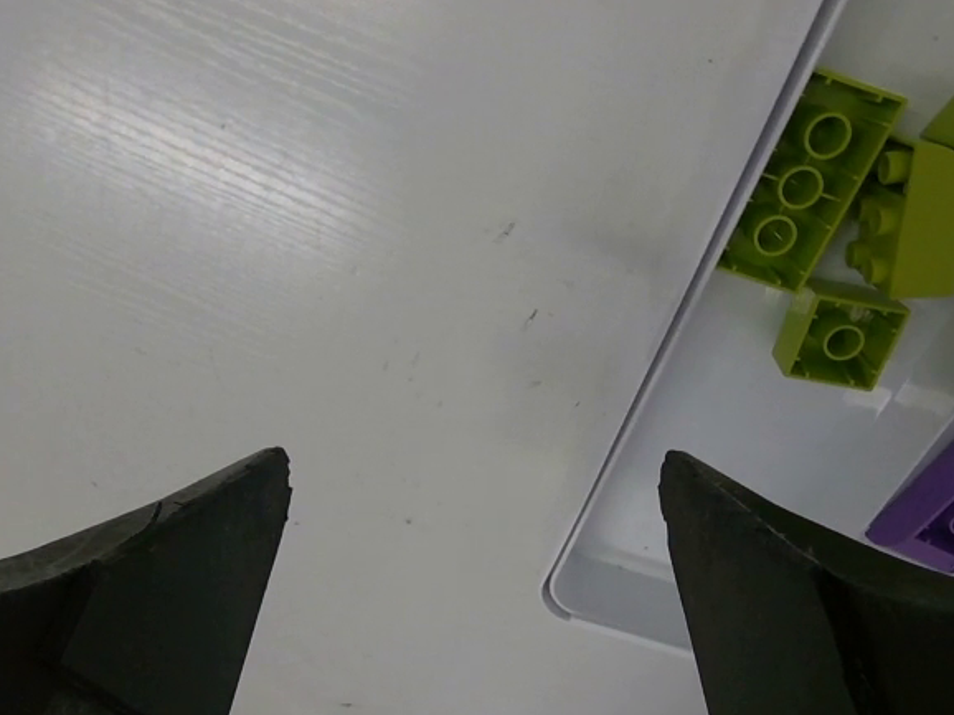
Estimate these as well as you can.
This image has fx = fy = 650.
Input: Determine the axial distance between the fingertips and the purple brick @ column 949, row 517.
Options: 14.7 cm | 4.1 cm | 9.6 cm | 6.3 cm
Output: 4.1 cm
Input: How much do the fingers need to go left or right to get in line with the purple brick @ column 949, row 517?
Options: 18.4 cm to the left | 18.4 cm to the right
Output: 18.4 cm to the right
